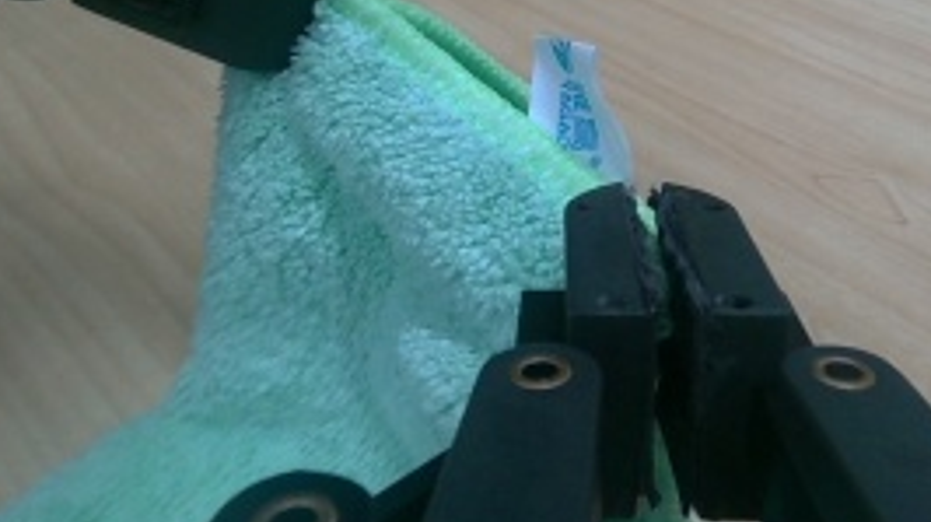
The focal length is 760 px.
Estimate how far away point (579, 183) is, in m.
0.10
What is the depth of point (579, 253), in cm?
8.4
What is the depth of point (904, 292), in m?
0.21
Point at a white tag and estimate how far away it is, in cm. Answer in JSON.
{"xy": [565, 103], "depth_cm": 11.3}
